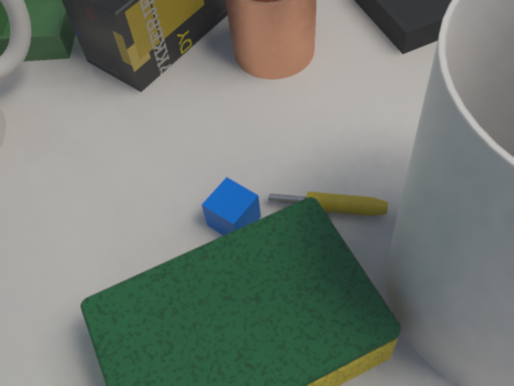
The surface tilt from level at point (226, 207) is 0 degrees.
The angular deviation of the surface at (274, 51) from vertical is 1 degree.
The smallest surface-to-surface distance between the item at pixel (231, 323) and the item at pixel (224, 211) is 9 mm.
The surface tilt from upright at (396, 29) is 1 degree.
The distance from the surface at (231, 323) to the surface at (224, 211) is 58 mm.
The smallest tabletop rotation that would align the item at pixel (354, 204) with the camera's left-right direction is 9 degrees.
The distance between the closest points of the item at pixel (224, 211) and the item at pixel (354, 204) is 7 mm.
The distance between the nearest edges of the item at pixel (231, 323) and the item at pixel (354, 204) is 9 mm.
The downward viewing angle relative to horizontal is 56 degrees.
